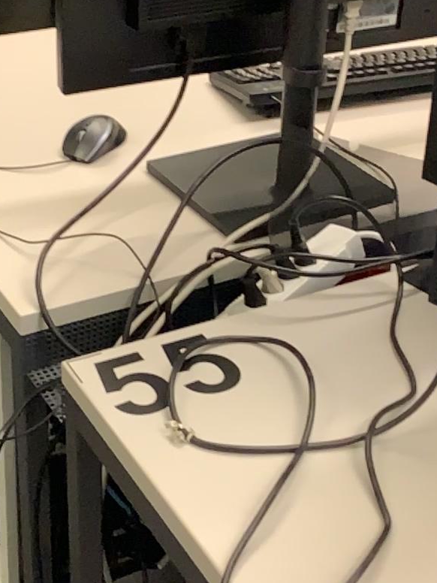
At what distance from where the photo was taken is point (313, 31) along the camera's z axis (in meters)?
1.40

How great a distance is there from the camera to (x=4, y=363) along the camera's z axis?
1508 mm

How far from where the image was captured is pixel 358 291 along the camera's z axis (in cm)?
136

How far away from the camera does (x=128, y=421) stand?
3.73ft

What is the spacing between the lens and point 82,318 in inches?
51.8

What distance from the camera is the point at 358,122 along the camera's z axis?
1.76m

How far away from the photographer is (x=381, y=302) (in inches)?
52.6

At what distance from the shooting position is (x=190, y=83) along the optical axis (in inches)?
73.0

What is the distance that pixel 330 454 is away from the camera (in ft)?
3.65
